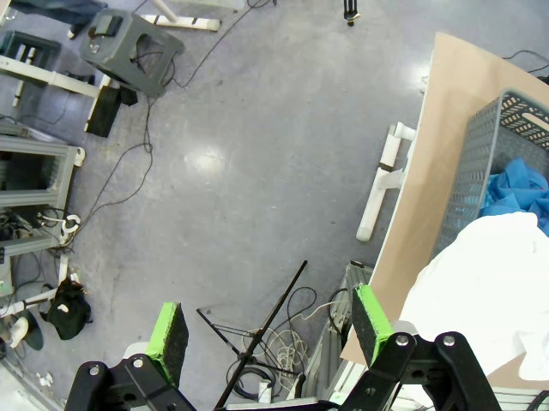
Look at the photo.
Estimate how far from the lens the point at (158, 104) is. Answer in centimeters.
147 cm
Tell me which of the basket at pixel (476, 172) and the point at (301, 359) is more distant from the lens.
the point at (301, 359)
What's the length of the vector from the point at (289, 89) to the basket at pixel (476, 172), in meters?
1.12 m
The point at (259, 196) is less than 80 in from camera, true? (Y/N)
Y
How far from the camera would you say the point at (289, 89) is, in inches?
53 in
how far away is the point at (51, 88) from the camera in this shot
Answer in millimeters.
1631 mm
